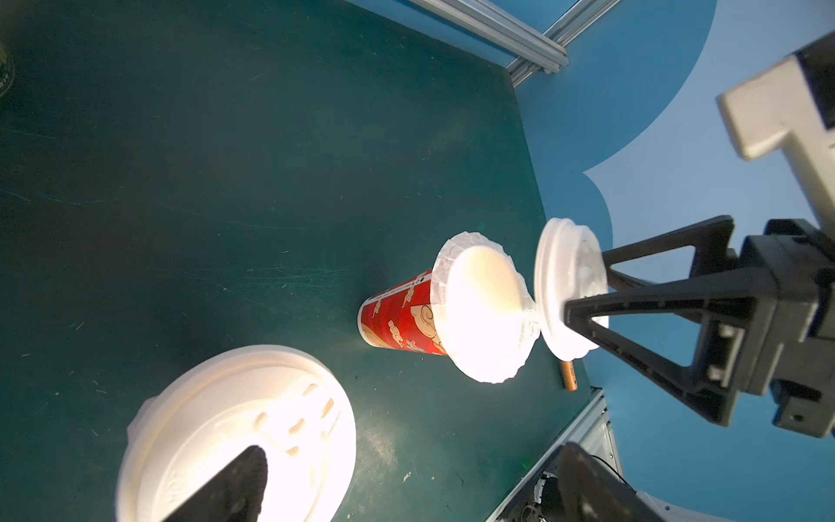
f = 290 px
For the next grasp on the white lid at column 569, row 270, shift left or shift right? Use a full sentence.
Relative to the end effector, the white lid at column 569, row 270 falls on the right.
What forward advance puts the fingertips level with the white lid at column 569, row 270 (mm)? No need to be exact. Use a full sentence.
The axial distance from the jaws to the white lid at column 569, row 270 is 99mm.
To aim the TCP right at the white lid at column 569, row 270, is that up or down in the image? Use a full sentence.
In this camera frame, the fingers aim at the white lid at column 569, row 270 once they move up.
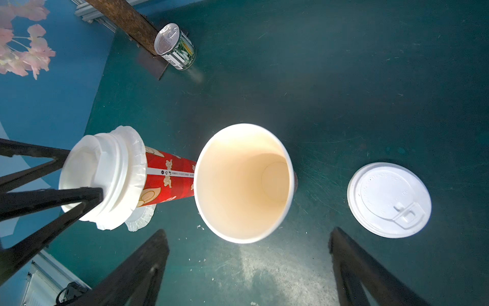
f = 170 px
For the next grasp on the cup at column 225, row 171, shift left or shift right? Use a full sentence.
Relative to the end effector, the cup at column 225, row 171 falls on the left.
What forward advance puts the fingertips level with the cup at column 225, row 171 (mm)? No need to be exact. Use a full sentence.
The axial distance from the jaws to the cup at column 225, row 171 is 90mm.
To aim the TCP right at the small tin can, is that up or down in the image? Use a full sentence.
In this camera frame, the fingers aim at the small tin can once they move up.
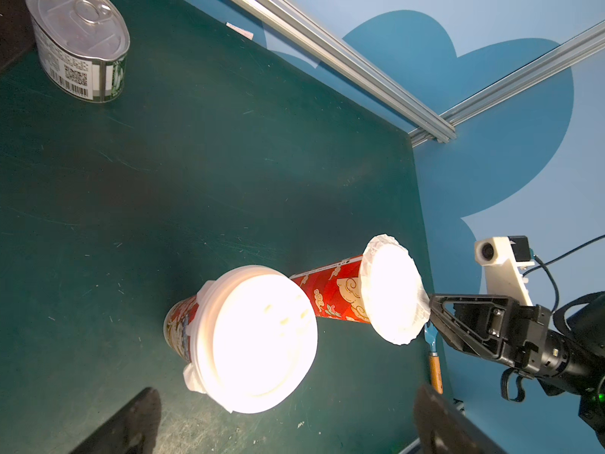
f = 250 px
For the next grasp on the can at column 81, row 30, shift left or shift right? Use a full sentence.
Relative to the end effector, the can at column 81, row 30 falls on the left.
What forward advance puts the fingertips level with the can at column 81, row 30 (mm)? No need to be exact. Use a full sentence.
The axial distance from the jaws to the can at column 81, row 30 is 225mm.
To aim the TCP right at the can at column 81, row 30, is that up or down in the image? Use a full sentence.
In this camera frame, the fingers aim at the can at column 81, row 30 once they move up.
